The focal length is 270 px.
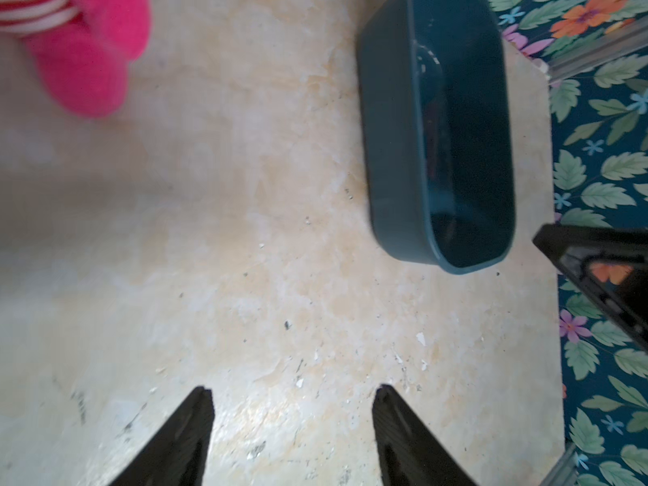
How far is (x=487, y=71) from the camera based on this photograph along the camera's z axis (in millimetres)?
316

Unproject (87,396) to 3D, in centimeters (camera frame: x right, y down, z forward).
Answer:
(-12.9, 7.9, 13.5)

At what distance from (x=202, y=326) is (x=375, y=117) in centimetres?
21.0

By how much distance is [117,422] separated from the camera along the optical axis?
0.143 metres

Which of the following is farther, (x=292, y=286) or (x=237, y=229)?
(x=292, y=286)

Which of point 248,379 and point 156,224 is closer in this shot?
point 156,224

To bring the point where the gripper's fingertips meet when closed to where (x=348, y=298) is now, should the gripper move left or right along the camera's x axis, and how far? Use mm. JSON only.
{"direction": "right", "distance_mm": 31}

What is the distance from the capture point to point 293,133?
8.78 inches

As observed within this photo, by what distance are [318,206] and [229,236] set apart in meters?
0.084

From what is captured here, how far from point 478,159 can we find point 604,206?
46.1 centimetres

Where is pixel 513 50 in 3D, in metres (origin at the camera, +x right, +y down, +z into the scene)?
(0.336, -0.324, 0.526)

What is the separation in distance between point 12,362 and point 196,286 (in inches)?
3.61

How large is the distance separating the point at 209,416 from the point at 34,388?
0.115 m

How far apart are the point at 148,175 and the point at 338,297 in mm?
173

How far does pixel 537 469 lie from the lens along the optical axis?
0.530 meters

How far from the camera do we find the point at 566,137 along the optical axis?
631mm

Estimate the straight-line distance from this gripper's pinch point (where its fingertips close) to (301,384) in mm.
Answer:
138

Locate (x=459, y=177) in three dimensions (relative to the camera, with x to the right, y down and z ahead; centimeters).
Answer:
(16.0, -7.3, 34.3)

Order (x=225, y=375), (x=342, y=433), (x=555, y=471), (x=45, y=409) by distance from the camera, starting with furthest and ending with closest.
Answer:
(x=555, y=471) → (x=342, y=433) → (x=225, y=375) → (x=45, y=409)

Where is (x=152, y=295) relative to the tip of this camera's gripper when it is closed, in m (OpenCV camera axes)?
(-0.096, -0.021, 0.062)

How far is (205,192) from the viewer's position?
0.178 metres

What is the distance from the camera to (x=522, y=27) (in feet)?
1.715

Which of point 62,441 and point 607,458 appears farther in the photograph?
point 607,458

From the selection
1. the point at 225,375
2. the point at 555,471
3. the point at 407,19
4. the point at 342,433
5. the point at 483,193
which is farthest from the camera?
the point at 555,471

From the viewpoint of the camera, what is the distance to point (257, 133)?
20.4cm

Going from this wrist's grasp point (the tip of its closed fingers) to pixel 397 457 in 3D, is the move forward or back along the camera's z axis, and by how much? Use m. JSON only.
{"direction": "back", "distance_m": 0.019}

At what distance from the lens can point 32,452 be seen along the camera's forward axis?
12.1 centimetres
